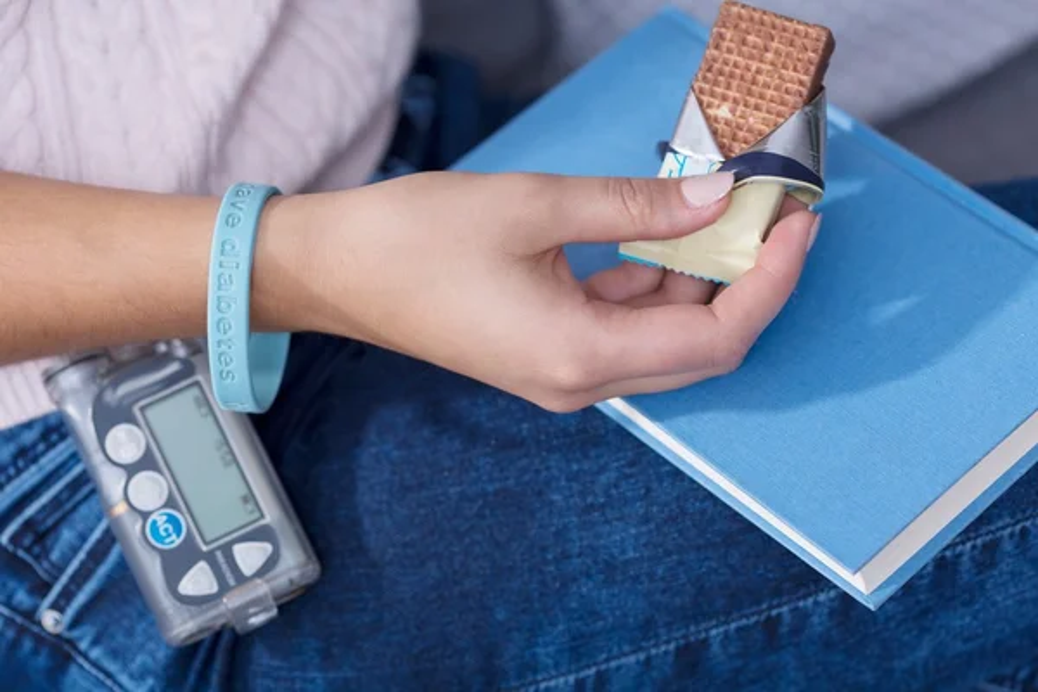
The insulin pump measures 5 cm across.
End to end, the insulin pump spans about 10 cm.
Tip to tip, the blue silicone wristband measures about 6 cm.
